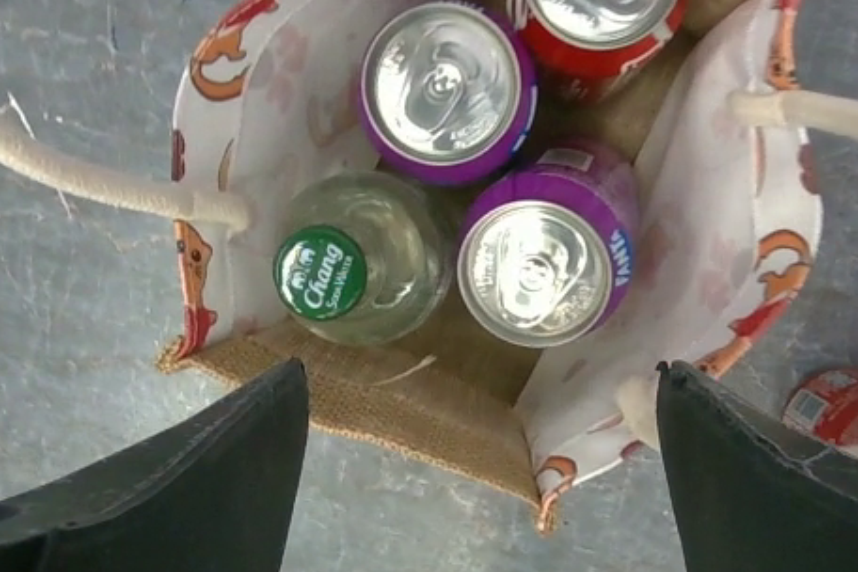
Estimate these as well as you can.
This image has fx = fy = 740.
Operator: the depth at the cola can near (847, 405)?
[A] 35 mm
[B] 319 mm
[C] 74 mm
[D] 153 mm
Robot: B
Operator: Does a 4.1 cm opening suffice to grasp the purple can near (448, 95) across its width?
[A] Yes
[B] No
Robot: B
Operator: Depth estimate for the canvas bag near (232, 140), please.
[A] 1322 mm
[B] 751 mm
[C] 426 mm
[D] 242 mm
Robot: D
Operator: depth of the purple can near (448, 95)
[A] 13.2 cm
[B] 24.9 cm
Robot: B
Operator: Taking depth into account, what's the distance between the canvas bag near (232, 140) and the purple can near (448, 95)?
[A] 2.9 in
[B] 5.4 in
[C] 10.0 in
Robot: A
